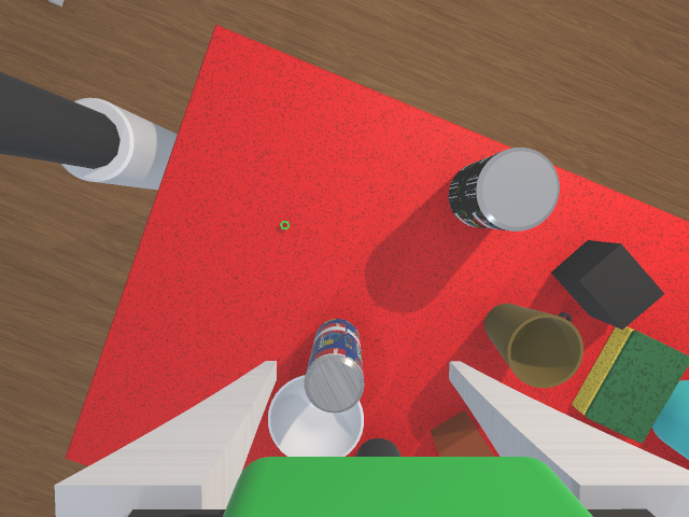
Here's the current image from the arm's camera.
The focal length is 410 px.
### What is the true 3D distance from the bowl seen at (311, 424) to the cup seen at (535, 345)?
Around 276 mm

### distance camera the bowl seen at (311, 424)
Around 498 mm

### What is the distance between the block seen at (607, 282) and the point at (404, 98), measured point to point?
Around 1047 mm

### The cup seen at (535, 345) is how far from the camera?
Around 456 mm

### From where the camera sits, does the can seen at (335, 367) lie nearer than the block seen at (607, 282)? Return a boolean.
True

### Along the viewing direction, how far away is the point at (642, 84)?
Around 1309 mm

